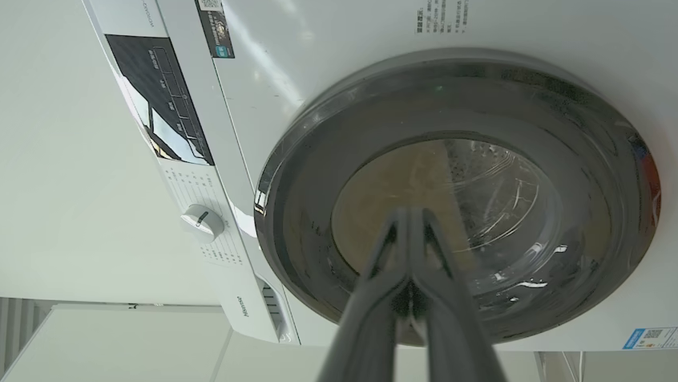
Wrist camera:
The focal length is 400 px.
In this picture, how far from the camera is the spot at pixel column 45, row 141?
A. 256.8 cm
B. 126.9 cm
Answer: B
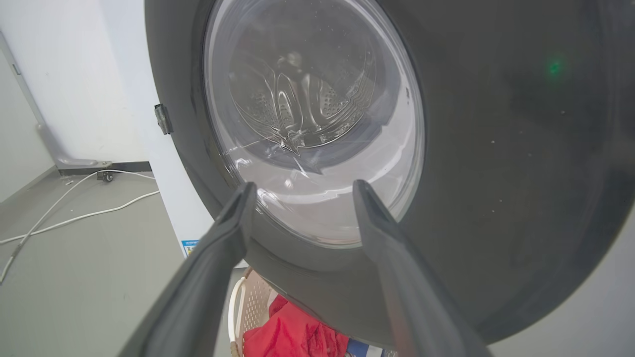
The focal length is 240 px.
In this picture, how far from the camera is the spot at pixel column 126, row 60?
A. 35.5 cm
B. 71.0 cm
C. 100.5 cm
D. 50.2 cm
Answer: A
